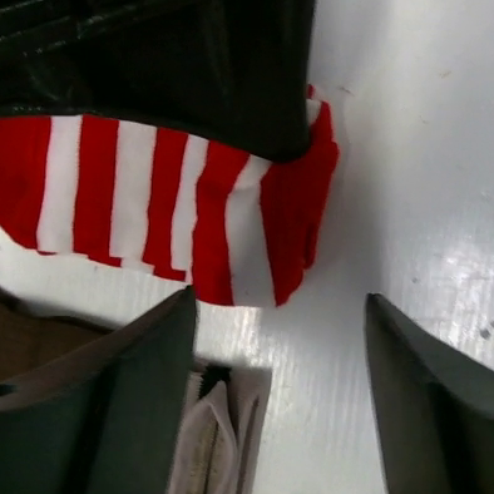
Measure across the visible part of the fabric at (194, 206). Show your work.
True size ≈ 12.9 cm
Opposite edges: (0, 224), (326, 194)
Size in the image = √((326 - 0)² + (224 - 194)²) = 327 px
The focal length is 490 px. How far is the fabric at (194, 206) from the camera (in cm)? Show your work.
Depth = focal length · true size / size in the image = 490 · 12.9 / 327 = 19.3 cm
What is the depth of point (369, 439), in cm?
20.7
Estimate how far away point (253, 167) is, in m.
0.176
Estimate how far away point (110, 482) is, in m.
0.084
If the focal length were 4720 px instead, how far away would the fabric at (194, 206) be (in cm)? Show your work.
Depth = focal length · true size / size in the image = 4720 · 12.9 / 327 = 186.2 cm
